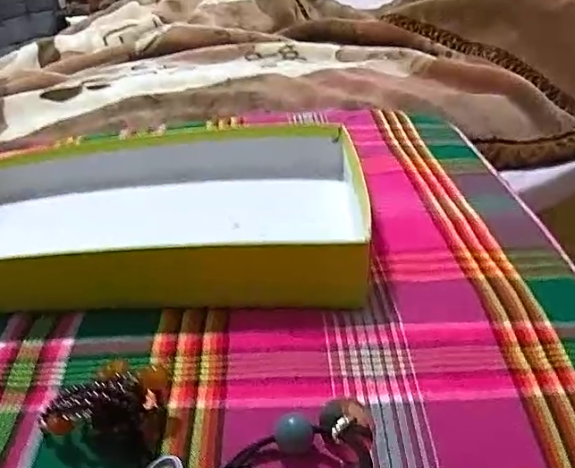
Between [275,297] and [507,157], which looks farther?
[507,157]

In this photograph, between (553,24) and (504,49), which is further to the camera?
(504,49)

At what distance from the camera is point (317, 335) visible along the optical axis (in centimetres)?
22.3

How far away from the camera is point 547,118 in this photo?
70.7 centimetres

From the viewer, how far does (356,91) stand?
0.740 meters

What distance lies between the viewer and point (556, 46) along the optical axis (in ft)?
2.534

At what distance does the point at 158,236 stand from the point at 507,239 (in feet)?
0.637

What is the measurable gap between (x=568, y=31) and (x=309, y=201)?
0.696 meters

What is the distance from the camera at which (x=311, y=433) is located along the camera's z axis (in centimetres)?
16.8

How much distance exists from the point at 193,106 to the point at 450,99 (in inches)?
13.73

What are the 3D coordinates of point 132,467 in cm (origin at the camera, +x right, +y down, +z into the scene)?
(-5.0, 7.6, 16.5)

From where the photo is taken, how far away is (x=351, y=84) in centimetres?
77.7

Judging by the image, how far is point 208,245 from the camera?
0.739 feet

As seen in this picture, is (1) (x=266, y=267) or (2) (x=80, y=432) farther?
(1) (x=266, y=267)

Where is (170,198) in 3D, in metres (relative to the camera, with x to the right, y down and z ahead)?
(-0.073, -0.024, 0.344)

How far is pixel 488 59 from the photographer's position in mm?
851

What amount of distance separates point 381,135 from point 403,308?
0.233 meters

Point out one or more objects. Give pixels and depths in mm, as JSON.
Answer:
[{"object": "yellow-green open box", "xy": [120, 282], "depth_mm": 235}]
